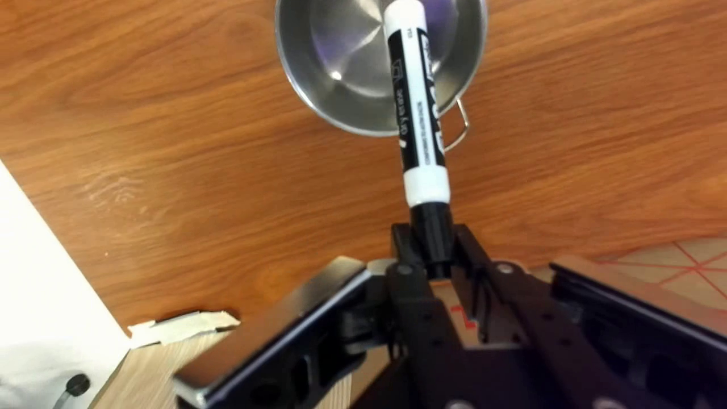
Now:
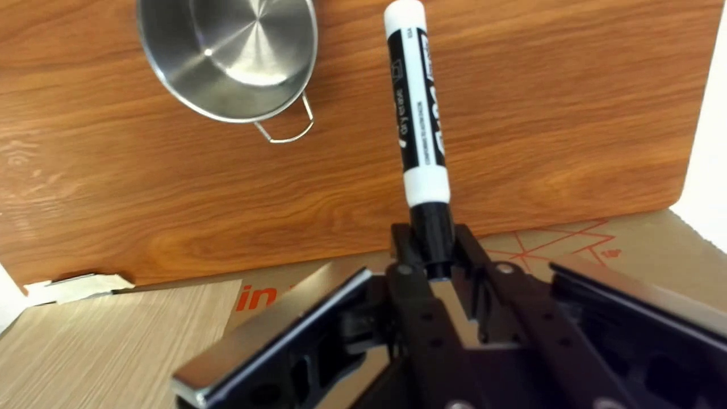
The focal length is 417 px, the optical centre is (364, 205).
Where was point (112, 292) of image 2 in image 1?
[217, 330]
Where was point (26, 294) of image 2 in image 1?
[130, 336]
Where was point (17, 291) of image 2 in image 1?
[121, 333]
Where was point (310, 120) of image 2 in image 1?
hidden
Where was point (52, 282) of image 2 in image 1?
[156, 322]
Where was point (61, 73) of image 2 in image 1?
[170, 102]
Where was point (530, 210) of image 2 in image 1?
[694, 216]
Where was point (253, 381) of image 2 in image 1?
on the gripper
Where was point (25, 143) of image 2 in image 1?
[132, 179]
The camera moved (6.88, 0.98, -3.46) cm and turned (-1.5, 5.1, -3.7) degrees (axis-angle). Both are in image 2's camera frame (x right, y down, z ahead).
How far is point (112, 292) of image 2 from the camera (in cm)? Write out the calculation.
Same point in image 1: (217, 330)
Lens distortion: small
With the camera's turn undone = (217, 330) rotated by (1.5, -5.1, 3.7) degrees = (167, 311)
Shift in x = 167 - 112 = 55 px
Pixels from centre = 167 - 364 = -197 px
Depth = (focal length · move right - pixels from centre · move ahead) / shift = (417 · 6.88 - (-197) · (-3.46)) / 55 = (2868.96 - 681.62) / 55 = 2187.34 / 55 = 39.8 cm
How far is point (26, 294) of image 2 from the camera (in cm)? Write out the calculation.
Same point in image 1: (130, 336)
Lens distortion: small
With the camera's turn undone = (130, 336) rotated by (1.5, -5.1, 3.7) degrees = (72, 314)
Shift in x = 72 - 26 = 46 px
Pixels from centre = 72 - 364 = -292 px
Depth = (focal length · move right - pixels from centre · move ahead) / shift = (417 · 6.88 - (-292) · (-3.46)) / 46 = (2868.96 - 1010.32) / 46 = 1858.64 / 46 = 40.4 cm
